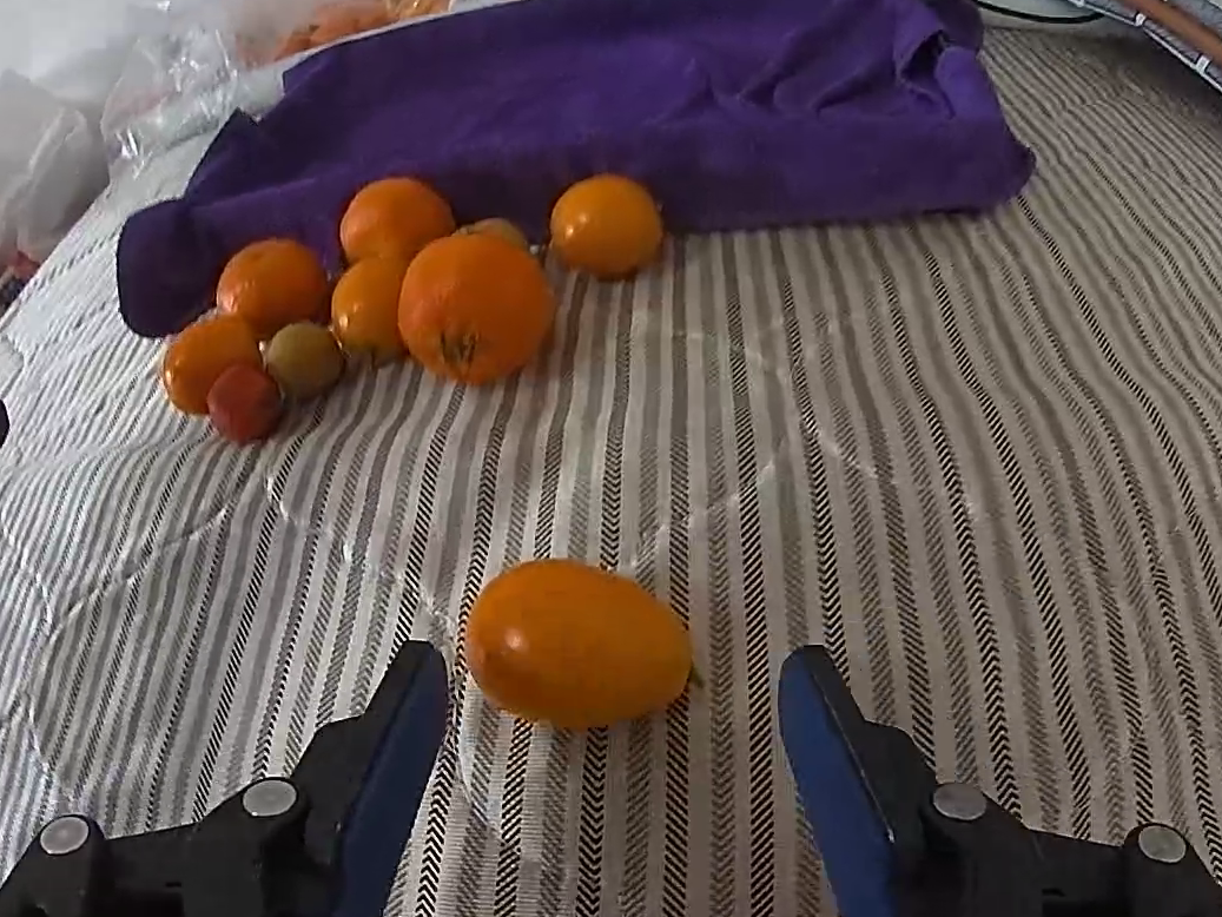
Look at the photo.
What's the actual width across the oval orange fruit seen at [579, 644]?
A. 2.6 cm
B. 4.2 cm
B. 4.2 cm
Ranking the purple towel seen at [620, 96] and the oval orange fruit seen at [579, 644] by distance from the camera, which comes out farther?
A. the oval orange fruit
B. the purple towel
B. the purple towel
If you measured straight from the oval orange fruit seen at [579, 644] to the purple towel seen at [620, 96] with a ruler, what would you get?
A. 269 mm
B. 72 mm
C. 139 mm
A. 269 mm
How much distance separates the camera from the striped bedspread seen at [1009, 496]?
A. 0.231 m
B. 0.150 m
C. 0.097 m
B. 0.150 m
